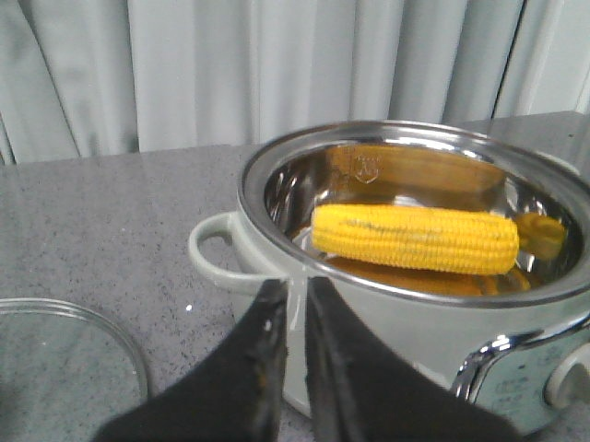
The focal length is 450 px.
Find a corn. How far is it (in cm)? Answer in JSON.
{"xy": [443, 239], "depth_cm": 32.5}
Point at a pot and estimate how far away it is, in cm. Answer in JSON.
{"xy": [501, 340], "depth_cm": 21.1}
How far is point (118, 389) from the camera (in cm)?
31.8
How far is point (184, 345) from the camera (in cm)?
35.4
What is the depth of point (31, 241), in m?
0.458
